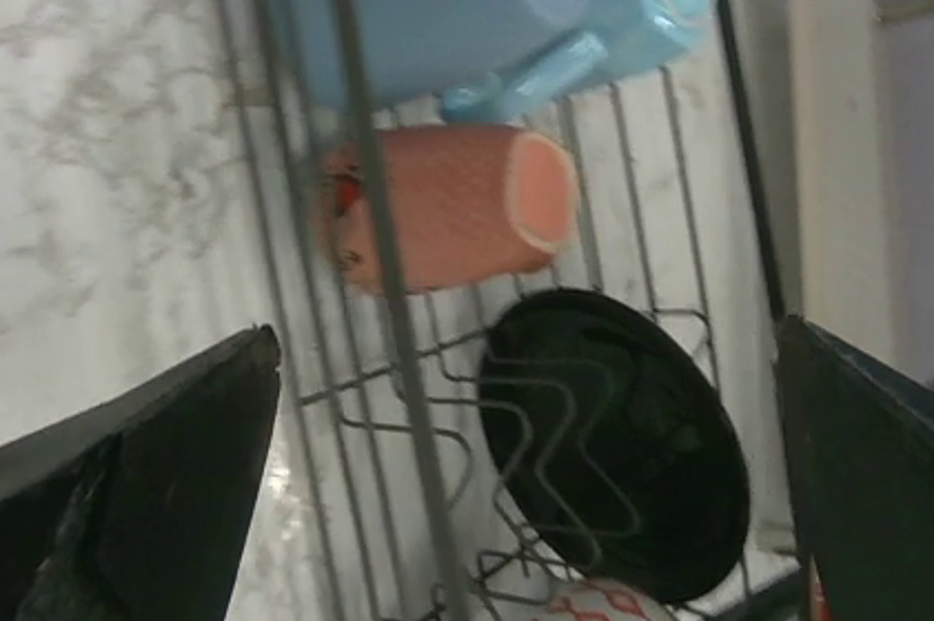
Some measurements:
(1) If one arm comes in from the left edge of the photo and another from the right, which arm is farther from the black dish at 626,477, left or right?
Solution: left
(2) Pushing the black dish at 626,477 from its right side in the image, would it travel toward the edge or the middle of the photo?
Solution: the middle
